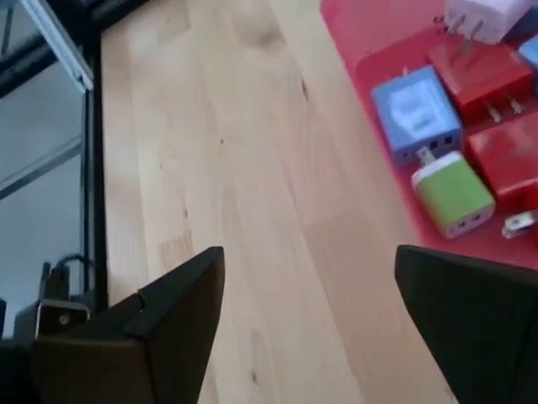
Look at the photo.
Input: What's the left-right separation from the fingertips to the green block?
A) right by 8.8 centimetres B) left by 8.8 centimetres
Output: A
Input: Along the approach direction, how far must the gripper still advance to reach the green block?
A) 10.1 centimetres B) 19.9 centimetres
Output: A
